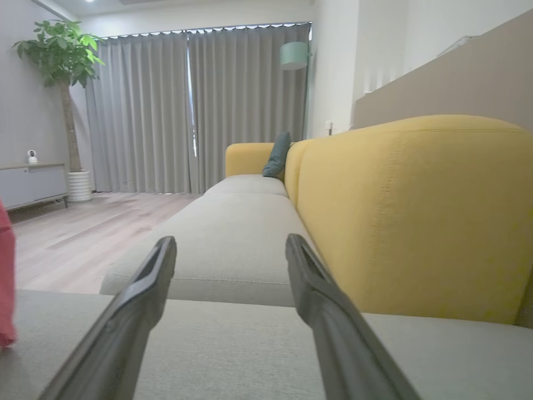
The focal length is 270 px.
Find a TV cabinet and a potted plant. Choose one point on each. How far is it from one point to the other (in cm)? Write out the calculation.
TV cabinet: pixel (24, 183), depth ≈ 245.4 cm
Potted plant: pixel (63, 55), depth ≈ 289.0 cm
Offset across the image ≈ 144.9 cm
Depth offset = 289.0 − 245.4 = 43.6 cm
Total distance = √(offset across the image² + depth offset²) = √(144.9² + 43.6²) = 151.3 cm
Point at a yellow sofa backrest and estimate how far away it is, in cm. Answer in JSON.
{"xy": [421, 210], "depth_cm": 46.0}
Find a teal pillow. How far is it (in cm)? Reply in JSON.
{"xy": [280, 152], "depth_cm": 236.9}
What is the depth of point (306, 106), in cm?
341.3
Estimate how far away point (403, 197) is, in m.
0.47
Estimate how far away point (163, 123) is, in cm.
378.8
